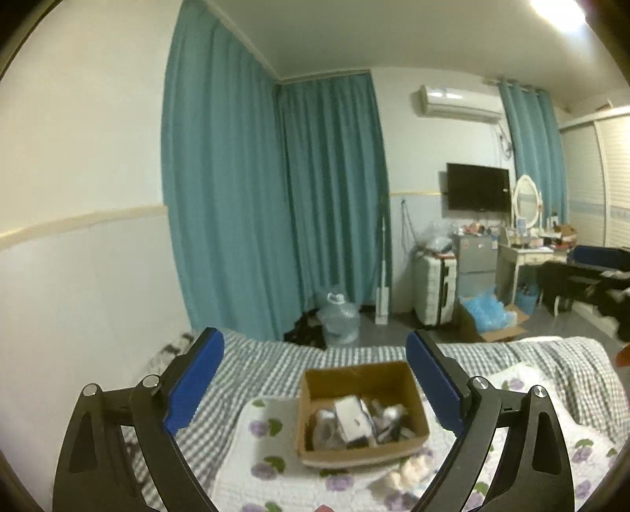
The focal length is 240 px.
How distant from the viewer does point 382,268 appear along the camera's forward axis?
2158 millimetres

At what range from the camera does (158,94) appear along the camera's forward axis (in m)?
0.59

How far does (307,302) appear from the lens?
95.05 inches

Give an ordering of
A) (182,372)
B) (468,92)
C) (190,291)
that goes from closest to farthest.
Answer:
(182,372) → (190,291) → (468,92)

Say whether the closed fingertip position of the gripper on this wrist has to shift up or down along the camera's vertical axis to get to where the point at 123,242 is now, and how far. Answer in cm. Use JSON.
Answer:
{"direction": "up", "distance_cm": 9.8}

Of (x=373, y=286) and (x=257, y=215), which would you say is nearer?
(x=257, y=215)

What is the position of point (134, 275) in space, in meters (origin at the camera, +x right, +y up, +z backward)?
(-0.514, -0.031, -0.567)

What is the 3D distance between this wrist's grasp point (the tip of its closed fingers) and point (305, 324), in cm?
202.0

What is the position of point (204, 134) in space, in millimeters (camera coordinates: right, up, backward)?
(-520, 628, -966)

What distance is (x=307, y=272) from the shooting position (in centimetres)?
236.5

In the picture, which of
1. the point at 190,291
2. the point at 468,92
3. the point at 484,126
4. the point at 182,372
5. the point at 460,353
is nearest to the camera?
the point at 182,372

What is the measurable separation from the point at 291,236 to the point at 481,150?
2063 millimetres

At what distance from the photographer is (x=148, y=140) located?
0.59 meters

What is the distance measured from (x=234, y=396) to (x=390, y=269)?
1944mm

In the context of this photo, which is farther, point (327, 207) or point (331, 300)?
point (327, 207)

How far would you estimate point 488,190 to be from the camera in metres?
1.74

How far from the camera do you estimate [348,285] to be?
2.36 m

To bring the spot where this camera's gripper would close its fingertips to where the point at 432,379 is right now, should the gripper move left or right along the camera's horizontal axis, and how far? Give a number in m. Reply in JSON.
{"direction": "right", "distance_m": 0.049}

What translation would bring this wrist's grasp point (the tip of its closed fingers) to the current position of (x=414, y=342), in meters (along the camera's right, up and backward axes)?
(0.047, -0.001, 0.030)

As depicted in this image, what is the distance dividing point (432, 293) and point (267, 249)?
1.30m

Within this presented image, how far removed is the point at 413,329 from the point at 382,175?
1.40m

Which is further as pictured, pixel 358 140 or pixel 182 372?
pixel 358 140

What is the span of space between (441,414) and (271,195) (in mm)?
1842

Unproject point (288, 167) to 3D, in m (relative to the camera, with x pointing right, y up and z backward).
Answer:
(-0.223, 0.894, -2.116)

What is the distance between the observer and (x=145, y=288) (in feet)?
2.01

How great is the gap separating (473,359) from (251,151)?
1.59m

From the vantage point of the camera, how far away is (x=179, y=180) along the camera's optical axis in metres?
0.82
